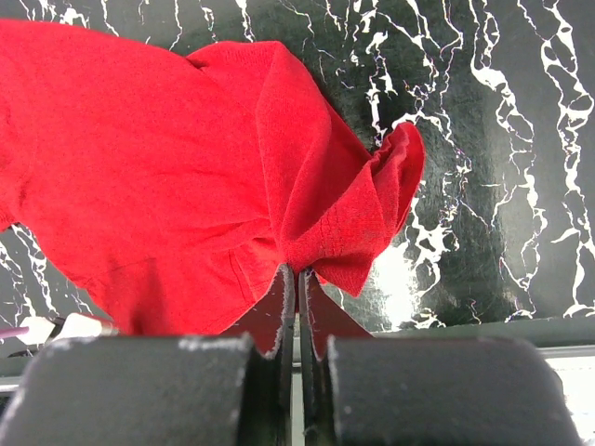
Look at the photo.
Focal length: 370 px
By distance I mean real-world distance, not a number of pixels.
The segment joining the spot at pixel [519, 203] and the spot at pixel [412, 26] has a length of 7 inches.
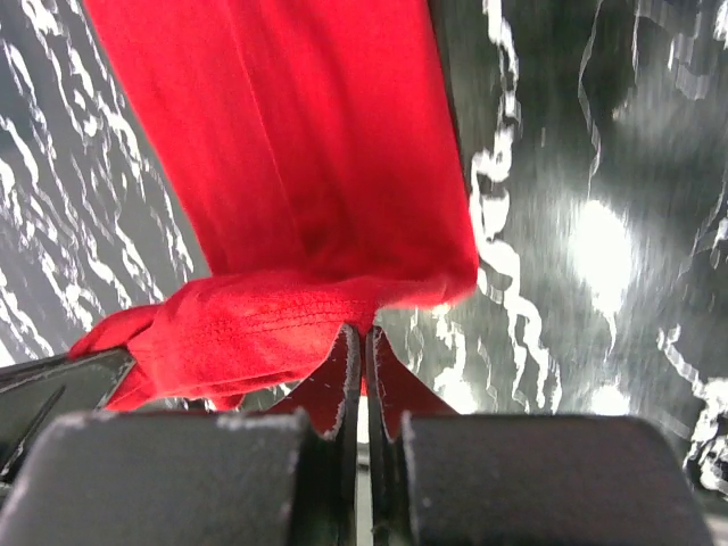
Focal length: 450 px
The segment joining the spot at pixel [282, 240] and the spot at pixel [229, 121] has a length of 3 inches.
